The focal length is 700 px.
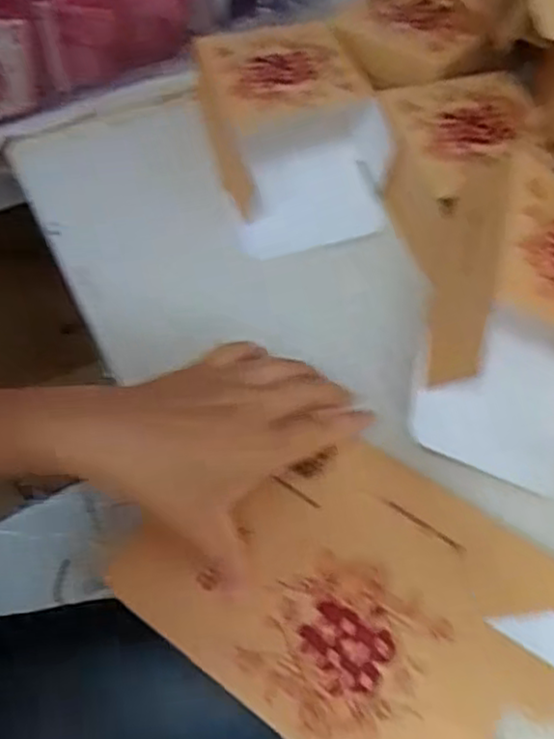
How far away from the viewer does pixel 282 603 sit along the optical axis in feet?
1.145

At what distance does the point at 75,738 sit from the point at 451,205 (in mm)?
448

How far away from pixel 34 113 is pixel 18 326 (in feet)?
1.207

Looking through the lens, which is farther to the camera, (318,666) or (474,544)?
(474,544)

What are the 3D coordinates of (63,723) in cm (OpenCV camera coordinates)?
(-15.6, 25.8, 50.1)

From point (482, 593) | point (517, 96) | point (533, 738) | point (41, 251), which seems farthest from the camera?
point (41, 251)

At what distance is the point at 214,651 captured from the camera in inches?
13.42

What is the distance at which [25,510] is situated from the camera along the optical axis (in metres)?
1.071

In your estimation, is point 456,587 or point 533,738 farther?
point 456,587

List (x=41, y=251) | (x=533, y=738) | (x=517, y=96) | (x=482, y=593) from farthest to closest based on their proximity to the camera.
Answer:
(x=41, y=251) > (x=517, y=96) > (x=482, y=593) > (x=533, y=738)

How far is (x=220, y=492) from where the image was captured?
341 millimetres

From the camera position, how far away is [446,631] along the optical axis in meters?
0.341

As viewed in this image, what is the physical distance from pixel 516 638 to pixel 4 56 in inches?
19.13

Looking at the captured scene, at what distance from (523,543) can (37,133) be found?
1.455ft

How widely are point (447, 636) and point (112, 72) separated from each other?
0.473 metres

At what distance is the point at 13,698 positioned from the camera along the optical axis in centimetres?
50.1

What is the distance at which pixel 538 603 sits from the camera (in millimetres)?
351

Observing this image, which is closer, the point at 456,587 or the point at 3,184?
the point at 456,587

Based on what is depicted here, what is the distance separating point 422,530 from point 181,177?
28.9 cm

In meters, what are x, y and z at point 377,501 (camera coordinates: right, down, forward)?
(0.053, 0.070, 0.375)

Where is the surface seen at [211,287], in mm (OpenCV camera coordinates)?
(-47, -59, 500)

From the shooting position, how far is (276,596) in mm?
351

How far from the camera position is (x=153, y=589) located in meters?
0.345
